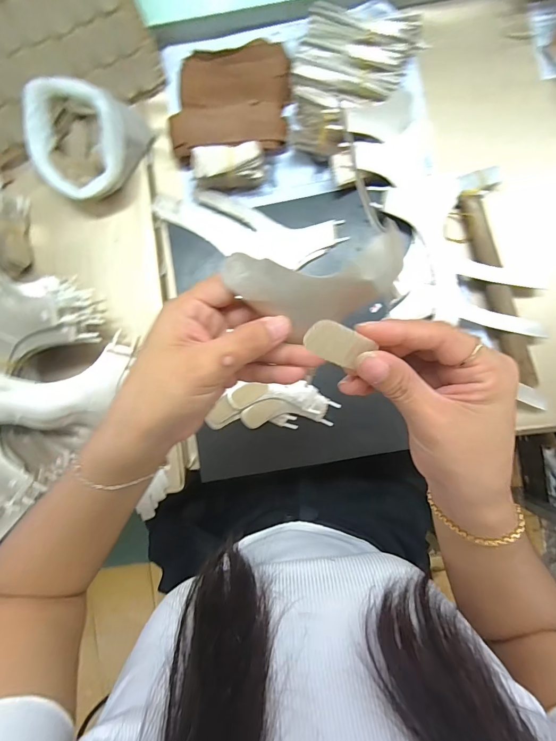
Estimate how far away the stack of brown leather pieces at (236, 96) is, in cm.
43.9
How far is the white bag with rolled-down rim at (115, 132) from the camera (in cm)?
42.7
